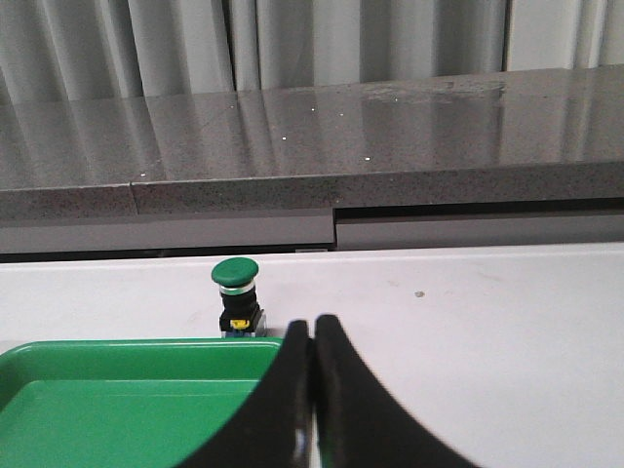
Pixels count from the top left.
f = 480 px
> For this image, determine the depth of the spot at (x=310, y=36). I need it in cm. Number only.
99.1
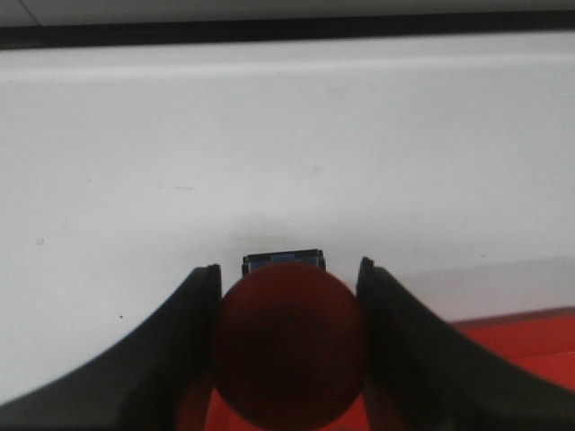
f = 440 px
> For this image, determine the depth of the spot at (x=51, y=127). I need it in cm. Number only.
26.5
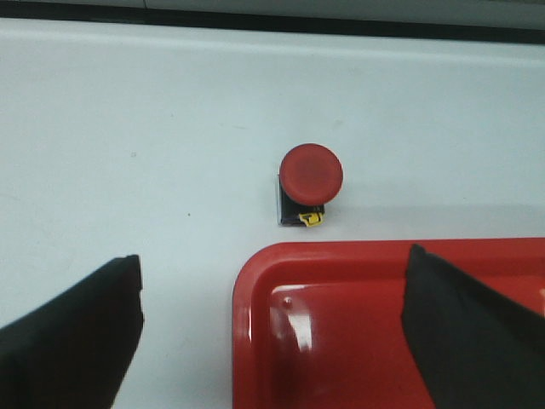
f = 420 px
> For this image, determine the depth of the spot at (x=20, y=272). I need it in cm. Number only.
29.0
